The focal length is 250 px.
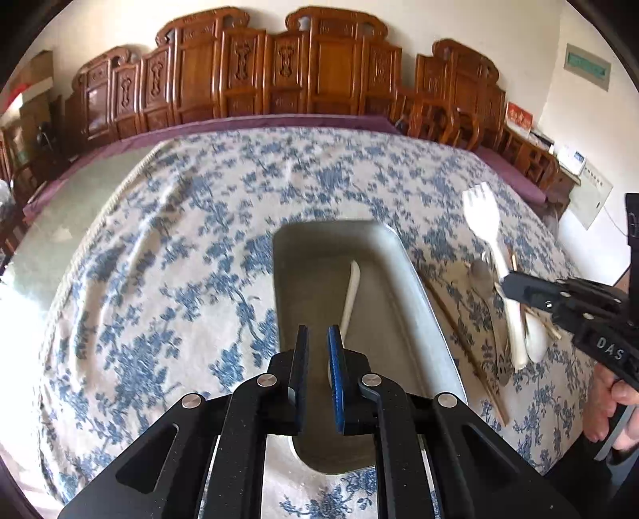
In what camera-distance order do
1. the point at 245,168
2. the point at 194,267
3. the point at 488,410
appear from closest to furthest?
the point at 488,410, the point at 194,267, the point at 245,168

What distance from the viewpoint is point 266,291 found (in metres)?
0.241

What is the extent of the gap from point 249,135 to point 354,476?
0.646 meters

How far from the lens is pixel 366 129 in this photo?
3.051 feet

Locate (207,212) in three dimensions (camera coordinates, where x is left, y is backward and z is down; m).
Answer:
(0.158, -0.315, -0.083)

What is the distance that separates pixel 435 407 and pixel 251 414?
5.7 cm

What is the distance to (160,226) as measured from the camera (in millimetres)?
286

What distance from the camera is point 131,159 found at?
0.450 meters

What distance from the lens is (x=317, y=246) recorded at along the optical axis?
25.3 cm

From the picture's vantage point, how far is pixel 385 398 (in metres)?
0.069

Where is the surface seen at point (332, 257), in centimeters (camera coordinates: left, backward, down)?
(-1.4, -26.5, -1.6)

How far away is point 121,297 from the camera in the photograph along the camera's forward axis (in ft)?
0.700

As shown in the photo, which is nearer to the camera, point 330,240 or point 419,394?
point 419,394

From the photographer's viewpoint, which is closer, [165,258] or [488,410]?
[488,410]

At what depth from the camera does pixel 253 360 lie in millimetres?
195

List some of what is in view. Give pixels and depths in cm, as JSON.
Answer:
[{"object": "blue-flowered cloth", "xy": [180, 240], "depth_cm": 27.8}]

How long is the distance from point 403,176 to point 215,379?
450 millimetres

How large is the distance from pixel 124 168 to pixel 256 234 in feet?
1.532
